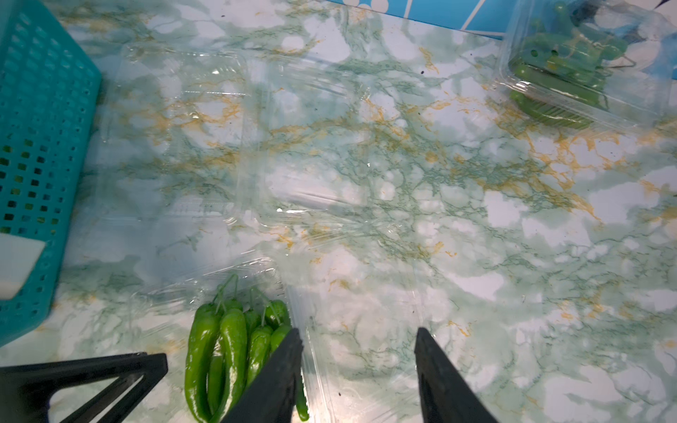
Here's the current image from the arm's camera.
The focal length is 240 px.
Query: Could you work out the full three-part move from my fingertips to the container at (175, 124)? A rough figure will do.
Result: 214 millimetres left; 45 millimetres up; 233 millimetres forward
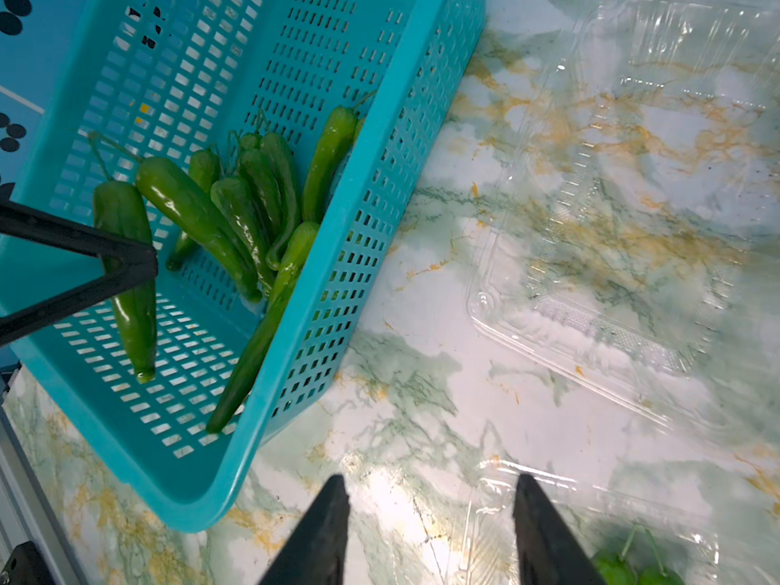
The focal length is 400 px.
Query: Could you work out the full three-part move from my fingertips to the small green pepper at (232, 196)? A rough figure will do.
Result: 133 millimetres left; 5 millimetres up; 214 millimetres forward
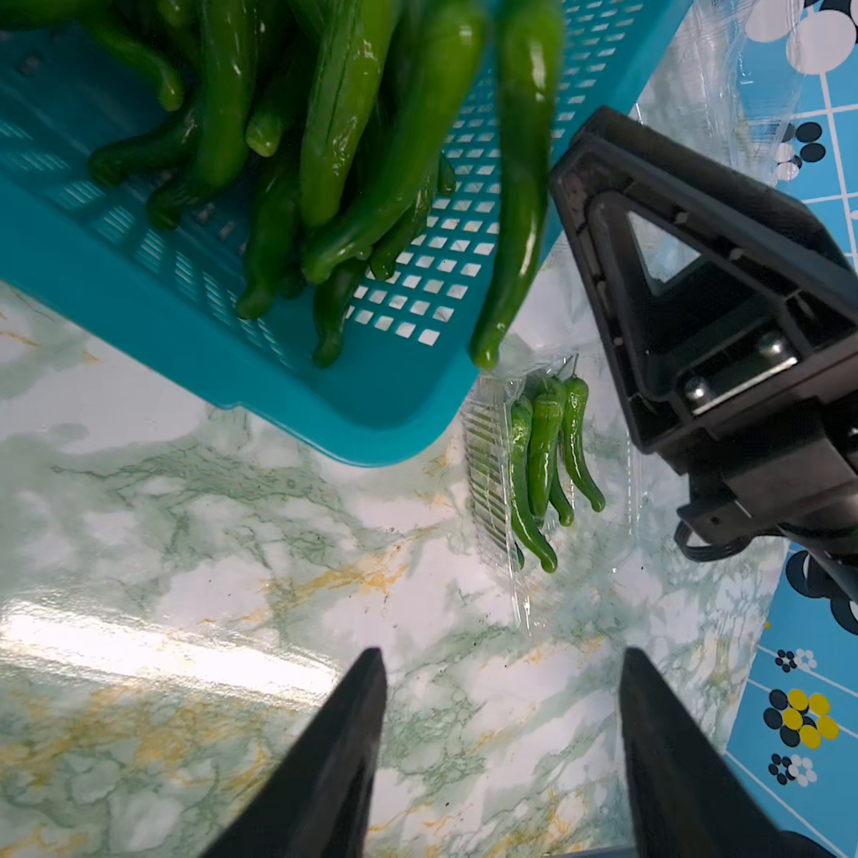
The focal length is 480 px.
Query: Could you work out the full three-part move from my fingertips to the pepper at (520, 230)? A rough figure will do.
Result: 9 millimetres right; 67 millimetres up; 88 millimetres forward
